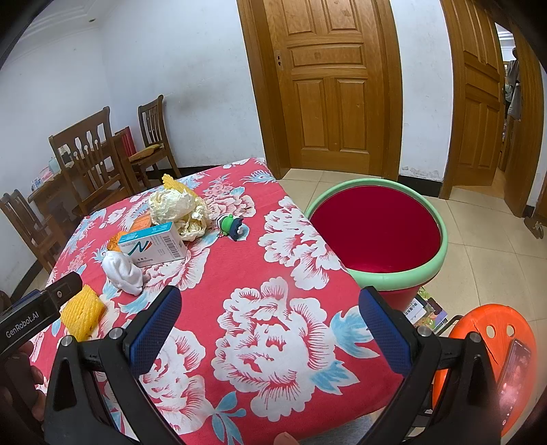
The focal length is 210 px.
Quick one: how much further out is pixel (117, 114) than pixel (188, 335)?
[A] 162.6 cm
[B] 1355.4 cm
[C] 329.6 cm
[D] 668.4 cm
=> [A] 162.6 cm
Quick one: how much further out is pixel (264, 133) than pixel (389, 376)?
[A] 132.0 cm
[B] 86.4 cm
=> [A] 132.0 cm
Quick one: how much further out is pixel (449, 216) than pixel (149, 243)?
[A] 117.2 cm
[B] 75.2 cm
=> [B] 75.2 cm
